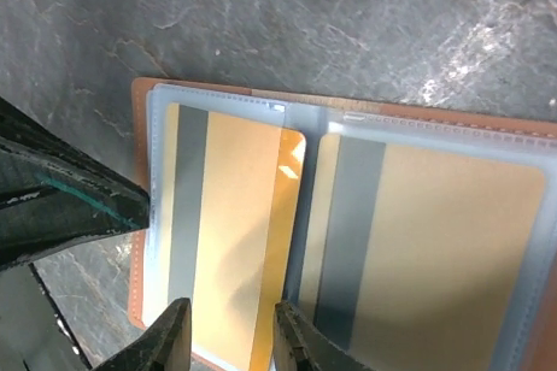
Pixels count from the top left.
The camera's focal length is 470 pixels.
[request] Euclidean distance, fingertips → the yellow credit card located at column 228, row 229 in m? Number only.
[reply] 0.027
